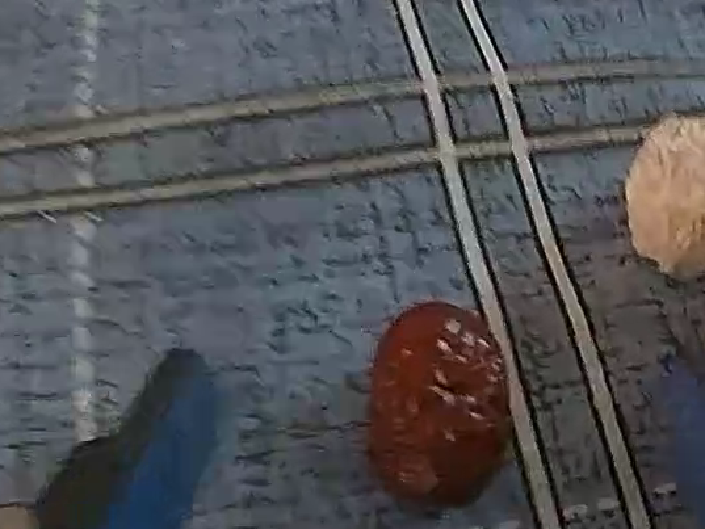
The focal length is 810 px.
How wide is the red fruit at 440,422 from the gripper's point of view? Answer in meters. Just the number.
0.021

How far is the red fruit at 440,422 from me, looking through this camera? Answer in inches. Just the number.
4.3

